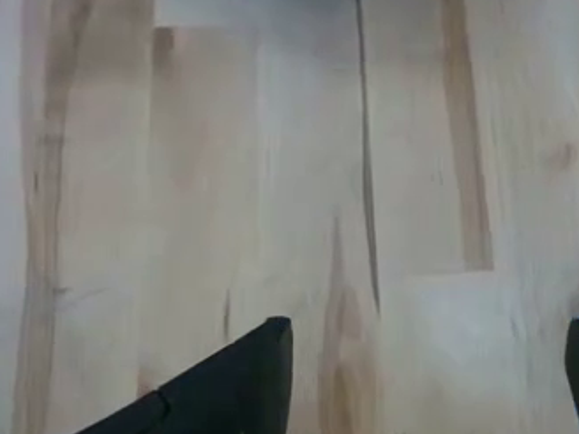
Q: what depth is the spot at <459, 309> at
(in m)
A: 0.197
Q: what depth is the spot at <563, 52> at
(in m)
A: 0.222
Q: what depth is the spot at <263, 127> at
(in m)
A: 0.230
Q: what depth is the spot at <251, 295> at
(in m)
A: 0.211
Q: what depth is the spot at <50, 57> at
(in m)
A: 0.253
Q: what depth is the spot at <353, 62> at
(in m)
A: 0.234
